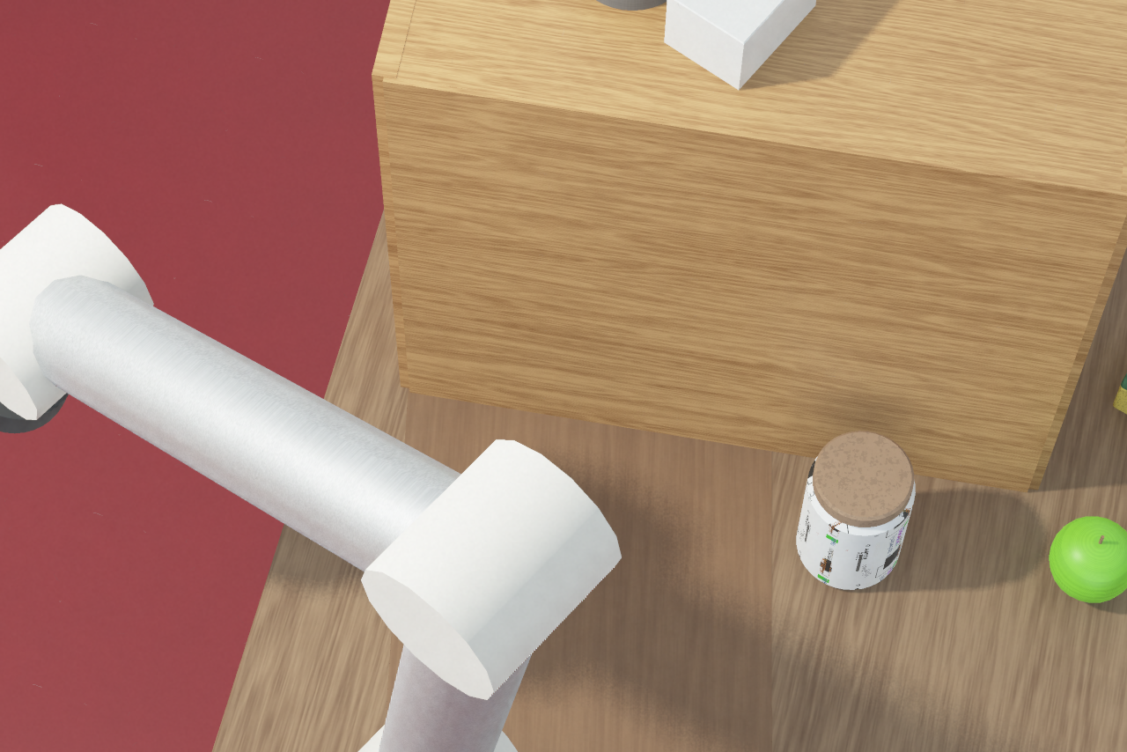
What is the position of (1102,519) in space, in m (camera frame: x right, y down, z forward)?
(0.394, 0.105, 2.027)

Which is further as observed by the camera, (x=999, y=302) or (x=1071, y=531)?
(x=1071, y=531)

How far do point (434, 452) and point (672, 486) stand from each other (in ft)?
0.60

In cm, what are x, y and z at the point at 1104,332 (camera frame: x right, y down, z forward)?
(42.2, -3.4, 216.0)

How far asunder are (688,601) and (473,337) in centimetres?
25.2

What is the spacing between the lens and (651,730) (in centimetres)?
200.1

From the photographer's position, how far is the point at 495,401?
2118mm

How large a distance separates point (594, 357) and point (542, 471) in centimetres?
65.4

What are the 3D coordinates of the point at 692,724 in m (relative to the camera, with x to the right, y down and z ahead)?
(0.093, 0.252, 2.003)

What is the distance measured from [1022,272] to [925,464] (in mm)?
295

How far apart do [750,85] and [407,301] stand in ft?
1.19

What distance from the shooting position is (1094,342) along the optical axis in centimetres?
215.5

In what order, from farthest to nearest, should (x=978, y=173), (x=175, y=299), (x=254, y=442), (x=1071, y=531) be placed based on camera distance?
(x=175, y=299), (x=1071, y=531), (x=978, y=173), (x=254, y=442)

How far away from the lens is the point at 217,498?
2.86m

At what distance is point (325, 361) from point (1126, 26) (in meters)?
1.32

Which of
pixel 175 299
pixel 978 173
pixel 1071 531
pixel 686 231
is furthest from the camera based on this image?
pixel 175 299

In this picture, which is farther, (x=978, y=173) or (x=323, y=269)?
(x=323, y=269)

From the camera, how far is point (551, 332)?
200.6 centimetres

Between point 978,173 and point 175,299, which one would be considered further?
point 175,299

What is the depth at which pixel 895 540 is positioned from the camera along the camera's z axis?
1996mm

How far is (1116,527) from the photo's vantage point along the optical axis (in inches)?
79.61

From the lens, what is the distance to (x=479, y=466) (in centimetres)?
139.6

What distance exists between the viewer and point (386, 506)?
1410 mm
